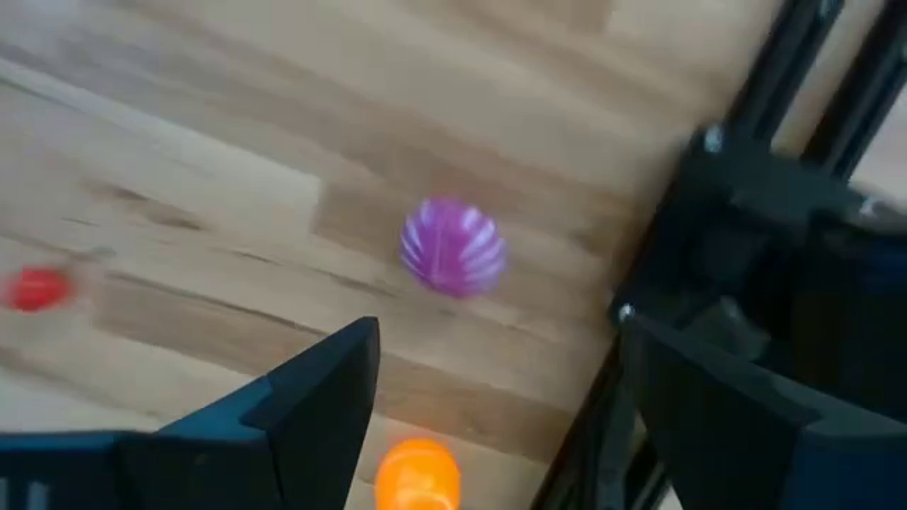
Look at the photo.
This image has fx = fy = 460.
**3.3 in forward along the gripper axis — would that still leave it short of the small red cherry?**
Yes

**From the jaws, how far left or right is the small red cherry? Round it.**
Left 9 in

